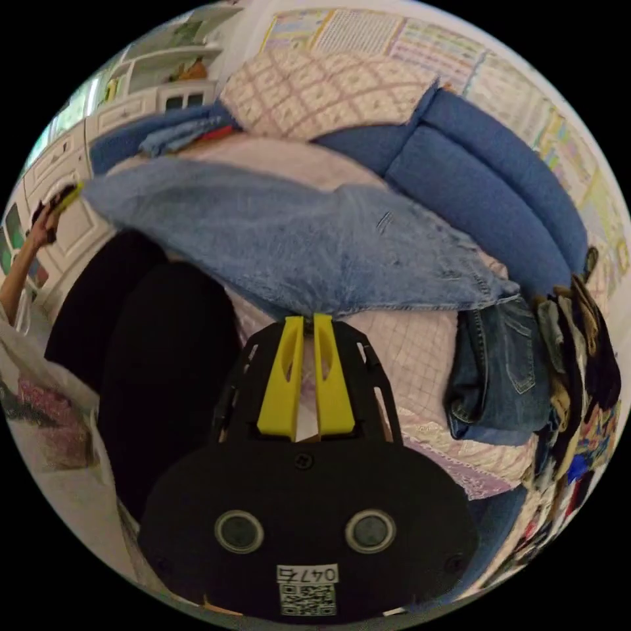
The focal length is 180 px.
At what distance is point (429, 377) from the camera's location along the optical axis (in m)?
0.312

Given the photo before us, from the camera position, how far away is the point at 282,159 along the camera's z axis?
0.652 meters

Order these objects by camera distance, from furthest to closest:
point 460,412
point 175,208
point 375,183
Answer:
point 375,183
point 175,208
point 460,412

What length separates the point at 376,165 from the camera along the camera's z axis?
2.385 feet

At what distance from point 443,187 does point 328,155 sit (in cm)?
60.1

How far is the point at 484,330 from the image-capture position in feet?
1.090

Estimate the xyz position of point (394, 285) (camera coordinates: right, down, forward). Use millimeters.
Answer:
(157, -75, 359)

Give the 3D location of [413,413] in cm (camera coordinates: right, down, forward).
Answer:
(17.2, 16.6, 28.4)

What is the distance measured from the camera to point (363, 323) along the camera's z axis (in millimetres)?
328

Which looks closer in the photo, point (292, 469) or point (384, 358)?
point (292, 469)

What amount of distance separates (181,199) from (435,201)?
3.285 feet

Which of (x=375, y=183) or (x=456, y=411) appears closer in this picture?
(x=456, y=411)

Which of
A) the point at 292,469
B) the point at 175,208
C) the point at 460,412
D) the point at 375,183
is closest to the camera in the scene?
the point at 292,469

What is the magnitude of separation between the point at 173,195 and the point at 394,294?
2.194 ft

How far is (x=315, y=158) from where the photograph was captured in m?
0.717

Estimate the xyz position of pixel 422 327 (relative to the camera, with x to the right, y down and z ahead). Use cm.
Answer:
(22.5, 1.3, 36.1)

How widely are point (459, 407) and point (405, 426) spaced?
10.9 centimetres

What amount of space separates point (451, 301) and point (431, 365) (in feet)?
0.534

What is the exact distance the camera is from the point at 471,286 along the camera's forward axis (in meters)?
0.376

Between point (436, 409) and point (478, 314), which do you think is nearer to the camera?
point (436, 409)

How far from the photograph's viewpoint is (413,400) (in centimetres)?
28.8

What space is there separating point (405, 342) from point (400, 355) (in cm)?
3.4

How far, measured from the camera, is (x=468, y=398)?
26.4 centimetres
